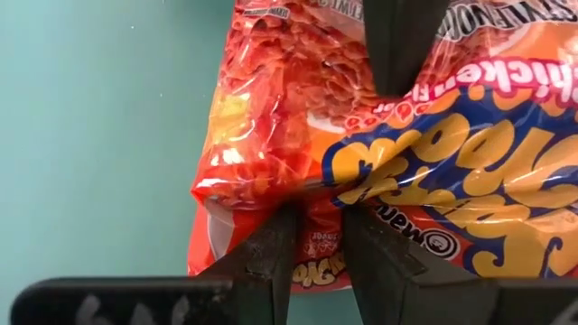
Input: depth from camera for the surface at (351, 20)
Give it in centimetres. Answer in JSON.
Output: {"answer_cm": 9.2}
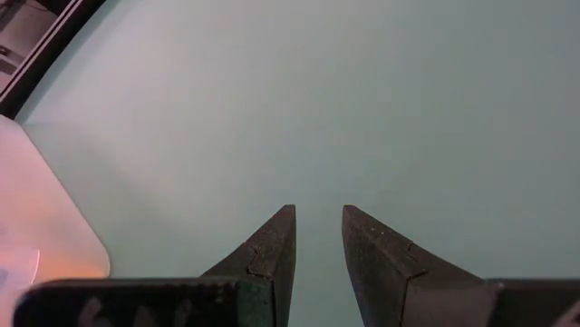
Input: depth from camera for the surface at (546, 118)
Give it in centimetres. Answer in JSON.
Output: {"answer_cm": 12.4}
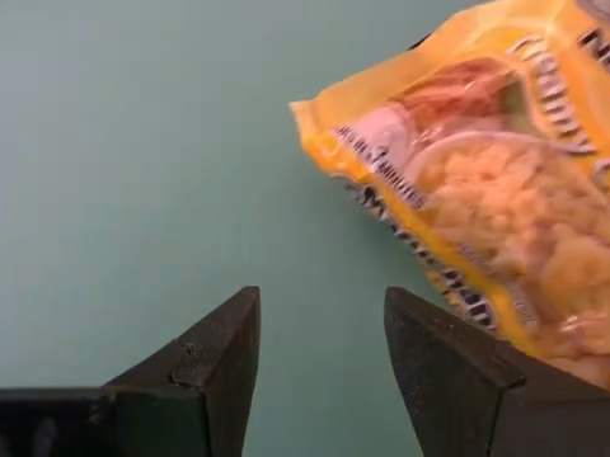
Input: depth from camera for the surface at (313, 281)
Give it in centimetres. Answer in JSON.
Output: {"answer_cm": 14.2}
